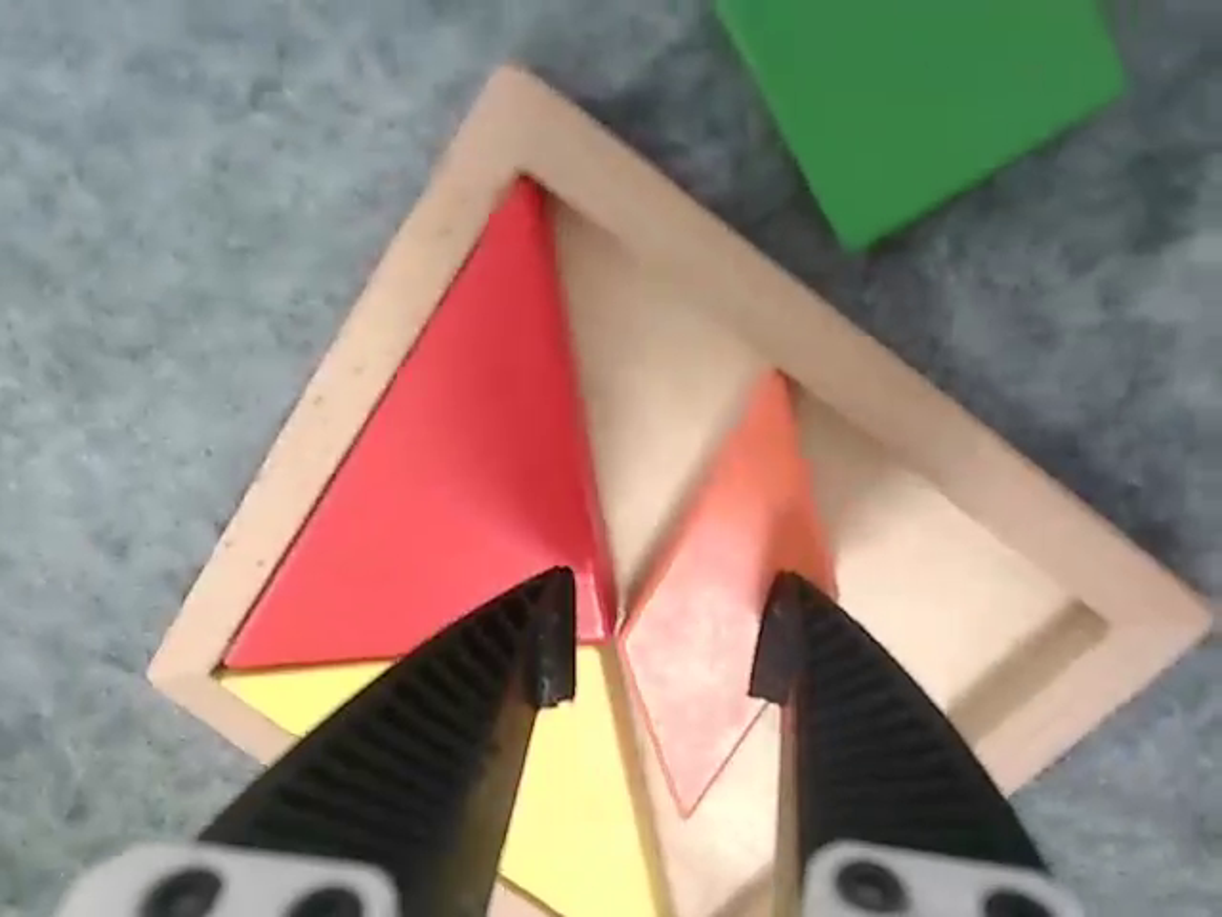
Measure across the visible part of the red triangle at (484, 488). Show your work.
Actual size ≈ 4.3 cm
Opposite edges: (370, 419), (610, 565)
Apparent size = sqrt((610 - 370)^2 + (565 - 419)^2) = 281 px
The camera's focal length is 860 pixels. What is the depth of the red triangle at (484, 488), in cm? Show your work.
Depth = focal length * actual size / apparent size = 860 * 4.3 / 281 = 13.2 cm
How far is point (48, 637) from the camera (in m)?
0.171
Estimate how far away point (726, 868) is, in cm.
15.4
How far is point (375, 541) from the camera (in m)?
0.140
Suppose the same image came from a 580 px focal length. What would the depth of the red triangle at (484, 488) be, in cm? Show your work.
Depth = focal length * actual size / apparent size = 580 * 4.3 / 281 = 8.9 cm
